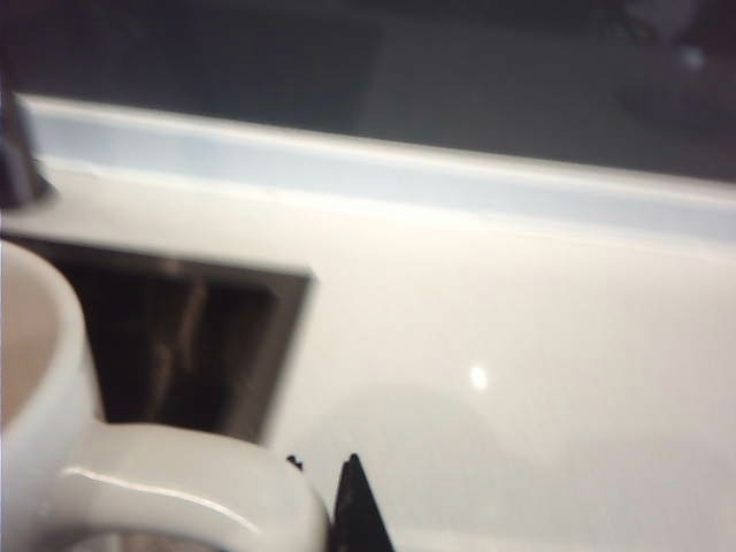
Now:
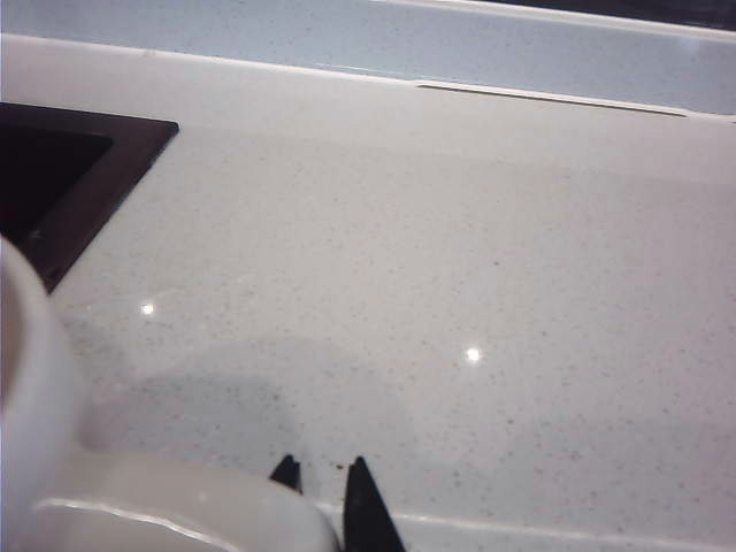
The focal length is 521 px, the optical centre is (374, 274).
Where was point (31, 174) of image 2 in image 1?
[229, 331]
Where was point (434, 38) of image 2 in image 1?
[504, 195]
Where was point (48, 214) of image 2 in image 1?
[255, 372]
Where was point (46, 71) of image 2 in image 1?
[202, 218]
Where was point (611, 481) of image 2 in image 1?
out of view
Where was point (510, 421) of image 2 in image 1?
out of view
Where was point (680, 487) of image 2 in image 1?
out of view
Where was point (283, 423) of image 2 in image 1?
out of view
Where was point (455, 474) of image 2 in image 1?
out of view
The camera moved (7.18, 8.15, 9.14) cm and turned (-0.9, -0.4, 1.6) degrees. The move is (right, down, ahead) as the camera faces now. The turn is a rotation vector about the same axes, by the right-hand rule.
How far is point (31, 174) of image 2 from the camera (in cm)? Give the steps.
Match in image 1: (229, 331)
Lens distortion: small
With the camera's turn undone = (229, 331) rotated by (0.9, 0.4, -1.6) degrees = (235, 327)
Disparity in x = 235 - 31 = 204 px
Pixels from centre = 235 - 374 = -139 px
Depth = (focal length * move right - pixels from centre * move ahead) / disparity = (521 * 7.18 - (-139) * 9.14) / 204 = (3740.78 - (-1270.46)) / 204 = 5011.24 / 204 = 24.6 cm
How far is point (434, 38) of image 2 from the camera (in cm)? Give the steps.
Match in image 1: (504, 195)
Lens distortion: small
With the camera's turn undone = (504, 195) rotated by (0.9, 0.4, -1.6) degrees = (506, 183)
Disparity in y = 183 - 38 = 145 px
Pixels from centre = 183 - 274 = -91 px
Depth = (focal length * move down - pixels from centre * move ahead) / disparity = (521 * 8.15 - (-91) * 9.14) / 145 = (4246.15 - (-831.74)) / 145 = 5077.89 / 145 = 35.0 cm
